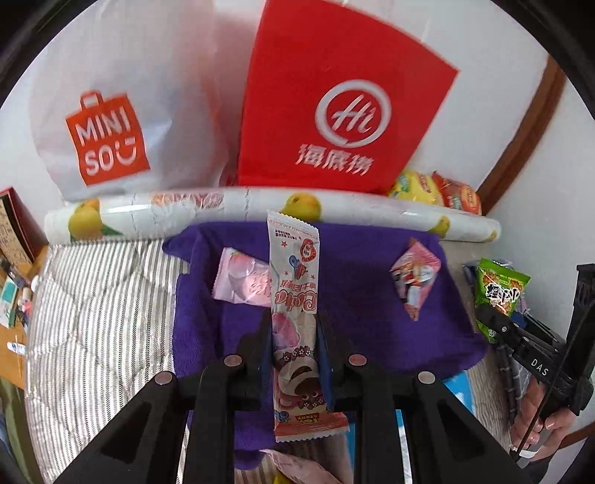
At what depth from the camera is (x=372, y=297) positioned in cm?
25.8

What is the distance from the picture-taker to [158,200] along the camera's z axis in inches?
7.61

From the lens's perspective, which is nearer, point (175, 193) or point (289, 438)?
point (289, 438)

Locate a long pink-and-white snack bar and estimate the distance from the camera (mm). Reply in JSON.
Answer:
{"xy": [295, 294], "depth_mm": 110}

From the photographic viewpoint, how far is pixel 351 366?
0.075 metres

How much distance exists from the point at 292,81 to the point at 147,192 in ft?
0.591

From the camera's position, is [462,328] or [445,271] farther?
[445,271]

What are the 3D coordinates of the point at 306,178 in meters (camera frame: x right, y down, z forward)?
(0.016, -0.099, 0.271)

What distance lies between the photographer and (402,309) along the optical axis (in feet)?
0.850

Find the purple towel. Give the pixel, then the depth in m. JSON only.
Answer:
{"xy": [364, 298], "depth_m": 0.255}

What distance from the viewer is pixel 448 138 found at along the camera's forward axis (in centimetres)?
36.2

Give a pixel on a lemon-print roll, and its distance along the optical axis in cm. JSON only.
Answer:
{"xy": [260, 209], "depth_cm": 22.6}

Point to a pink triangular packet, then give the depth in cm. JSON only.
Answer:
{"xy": [415, 277], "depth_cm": 23.6}

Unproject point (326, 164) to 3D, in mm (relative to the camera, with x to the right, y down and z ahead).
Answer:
(39, -114, 257)

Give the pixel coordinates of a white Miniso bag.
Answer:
[112,112]

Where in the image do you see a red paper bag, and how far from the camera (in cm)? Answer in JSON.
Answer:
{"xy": [342, 101], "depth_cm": 18.6}

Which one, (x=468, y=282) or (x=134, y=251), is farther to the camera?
(x=468, y=282)

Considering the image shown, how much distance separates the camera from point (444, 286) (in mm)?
278

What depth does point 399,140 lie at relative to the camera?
232mm

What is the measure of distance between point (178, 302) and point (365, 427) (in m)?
0.171

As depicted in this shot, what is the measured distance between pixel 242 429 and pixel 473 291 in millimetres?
418

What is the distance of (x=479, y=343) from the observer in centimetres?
21.2

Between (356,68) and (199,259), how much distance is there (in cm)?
23.6
